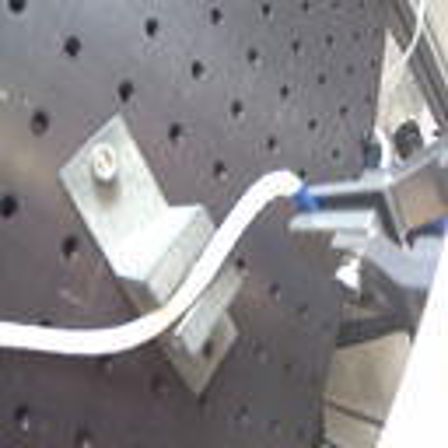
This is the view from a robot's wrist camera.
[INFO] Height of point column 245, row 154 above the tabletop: 0 mm
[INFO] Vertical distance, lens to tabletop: 131 mm
